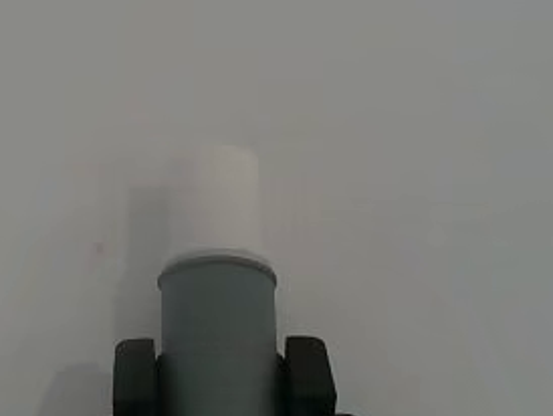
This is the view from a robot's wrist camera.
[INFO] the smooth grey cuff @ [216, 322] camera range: 0.16 meters
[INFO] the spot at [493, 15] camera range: 0.22 meters
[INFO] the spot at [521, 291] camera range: 0.19 meters
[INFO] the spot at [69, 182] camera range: 0.20 meters
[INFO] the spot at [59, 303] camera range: 0.19 meters
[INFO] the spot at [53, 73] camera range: 0.22 meters
